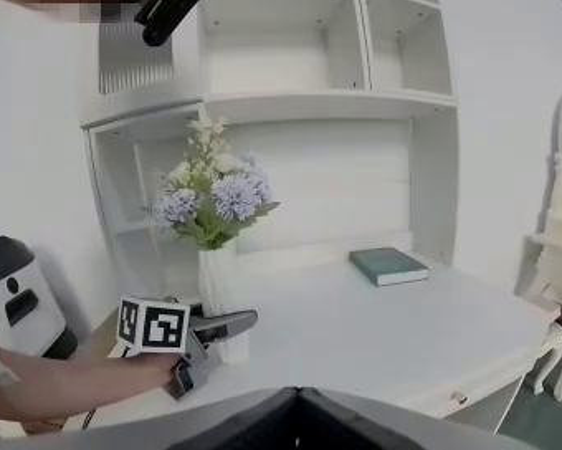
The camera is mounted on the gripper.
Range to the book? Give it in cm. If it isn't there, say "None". 71.0
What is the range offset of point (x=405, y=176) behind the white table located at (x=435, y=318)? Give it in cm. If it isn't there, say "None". 43.5
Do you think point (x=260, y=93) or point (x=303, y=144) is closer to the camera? point (x=260, y=93)
